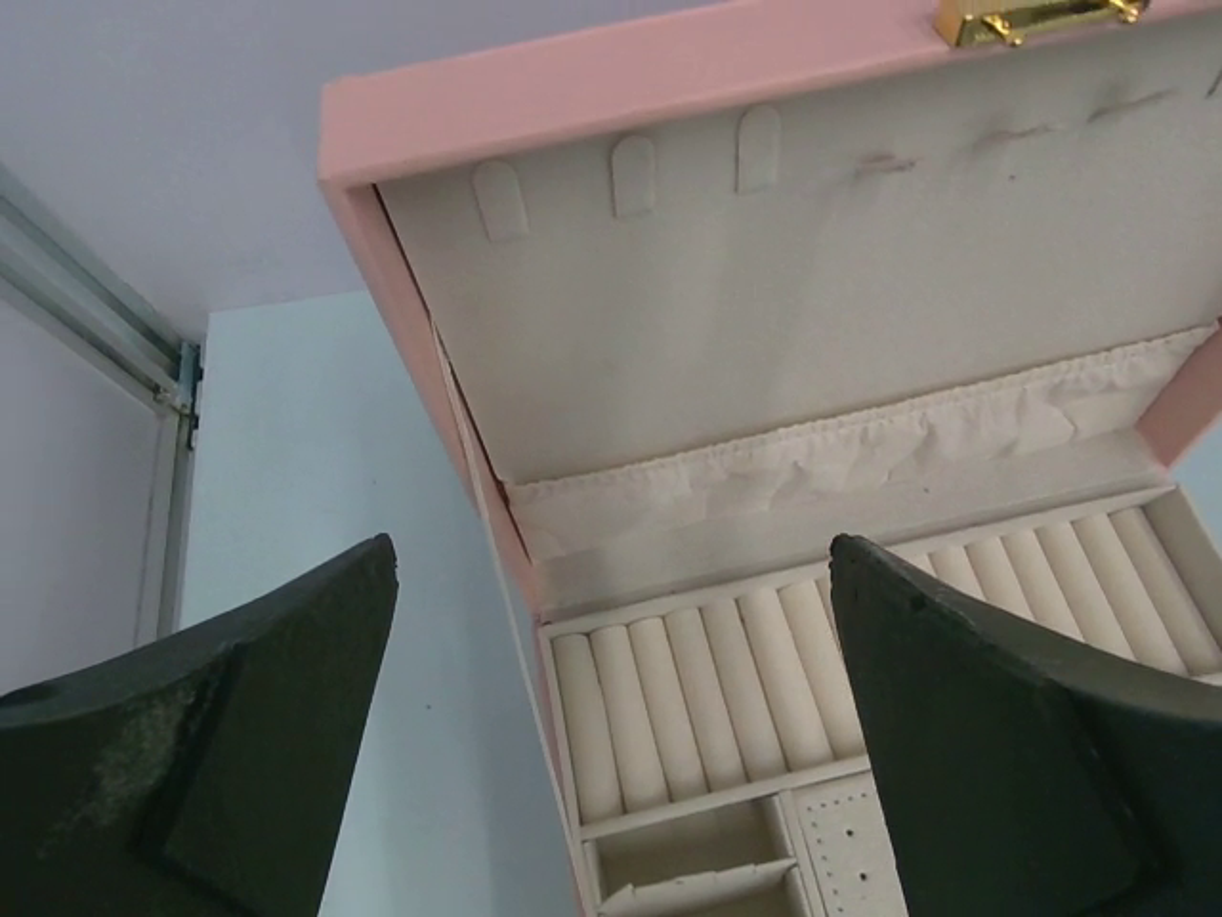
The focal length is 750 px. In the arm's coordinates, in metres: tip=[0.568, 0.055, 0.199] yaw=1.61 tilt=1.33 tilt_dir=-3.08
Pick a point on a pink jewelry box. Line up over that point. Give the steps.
Pink jewelry box: pixel (770, 276)
Spot straight below the gripper: (634, 660)
Offset right in the image ≈ 0.036 m
Offset up in the image ≈ 0.063 m
Image right, in the arm's axes = (cos(yaw), sin(yaw)) = (cos(1.61), sin(1.61)) = (-0.039, 0.999)
Image up, in the arm's axes = (-sin(yaw), cos(yaw)) = (-0.999, -0.039)
Move = offset right · image right + offset up · image up = 0.036 · (-0.039, 0.999) + 0.063 · (-0.999, -0.039) = (-0.064, 0.034) m
Target = tip + move = (0.568, 0.055) + (-0.064, 0.034) = (0.504, 0.089) m
Distance to move = √((-0.064)² + 0.034²) = 0.072 m
Lined up to begin with (within 0.02 m)? 0.072 ≥ 0.02, so no
